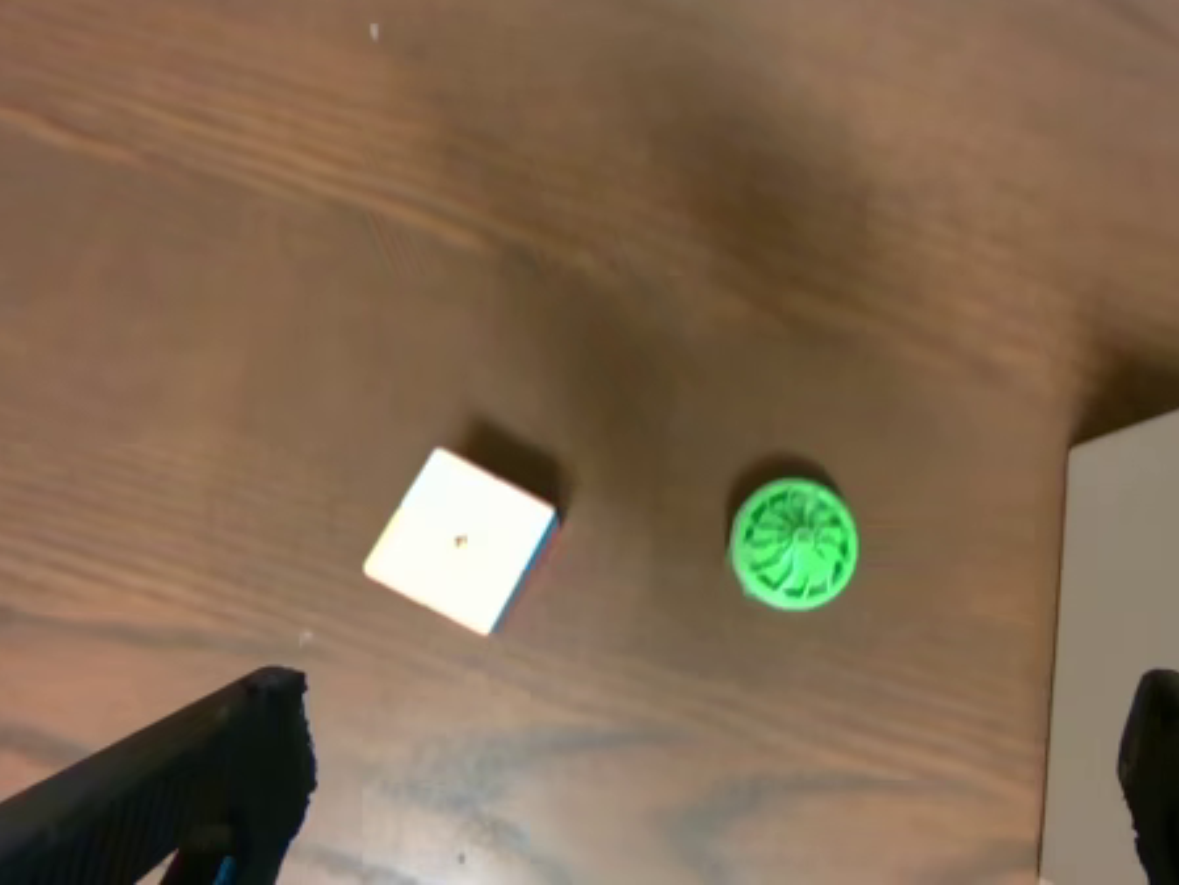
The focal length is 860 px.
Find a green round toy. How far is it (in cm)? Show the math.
Location: (794, 529)
Opposite edges: (794, 479), (794, 610)
Size in the image = 610 − 479 = 131 px
Real size ≈ 5.2 cm
Depth = focal length × real size / size in the image = 860 × 5.2 / 131 = 34.1 cm
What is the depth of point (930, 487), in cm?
38.4
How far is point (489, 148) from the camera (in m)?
0.39
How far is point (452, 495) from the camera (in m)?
0.30
